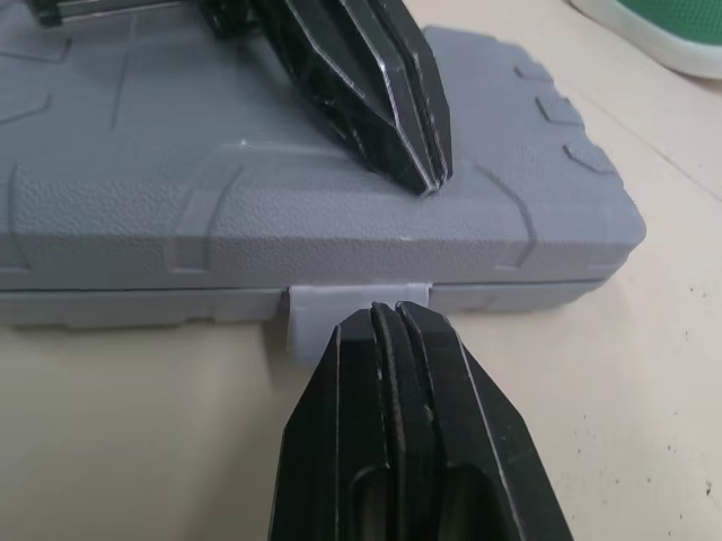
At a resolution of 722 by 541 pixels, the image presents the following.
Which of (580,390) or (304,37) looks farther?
(580,390)

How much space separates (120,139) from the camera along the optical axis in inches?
3.75

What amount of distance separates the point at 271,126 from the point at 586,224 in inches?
3.38

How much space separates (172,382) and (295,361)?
0.03m

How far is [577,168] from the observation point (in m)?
0.13

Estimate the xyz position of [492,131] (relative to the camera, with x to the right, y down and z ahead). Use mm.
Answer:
(37, -41, 126)

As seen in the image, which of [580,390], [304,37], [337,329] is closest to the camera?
[337,329]

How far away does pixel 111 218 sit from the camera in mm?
86

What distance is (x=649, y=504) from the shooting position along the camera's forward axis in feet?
0.36

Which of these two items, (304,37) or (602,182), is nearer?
(304,37)

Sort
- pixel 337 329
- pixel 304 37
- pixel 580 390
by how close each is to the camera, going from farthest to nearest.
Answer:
pixel 580 390
pixel 304 37
pixel 337 329

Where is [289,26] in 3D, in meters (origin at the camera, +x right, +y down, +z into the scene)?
(-0.017, -0.058, 0.103)

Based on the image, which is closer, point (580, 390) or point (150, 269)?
point (150, 269)

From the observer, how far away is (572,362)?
0.13m

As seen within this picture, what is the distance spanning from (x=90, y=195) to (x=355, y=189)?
5.5cm

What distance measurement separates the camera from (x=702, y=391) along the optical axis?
0.436ft

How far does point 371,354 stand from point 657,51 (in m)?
0.39

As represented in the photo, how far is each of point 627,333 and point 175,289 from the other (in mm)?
135

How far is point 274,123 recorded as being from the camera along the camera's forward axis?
0.352 feet

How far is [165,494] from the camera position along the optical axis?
3.58 inches

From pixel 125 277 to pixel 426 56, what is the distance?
0.287 feet

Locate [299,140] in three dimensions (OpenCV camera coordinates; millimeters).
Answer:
(-15, -32, 105)

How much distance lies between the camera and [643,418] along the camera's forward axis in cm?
12.5
